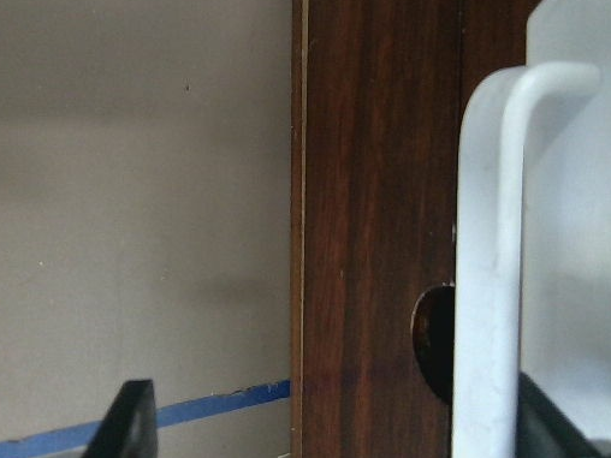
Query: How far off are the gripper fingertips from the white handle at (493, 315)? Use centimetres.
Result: 6.1 centimeters.
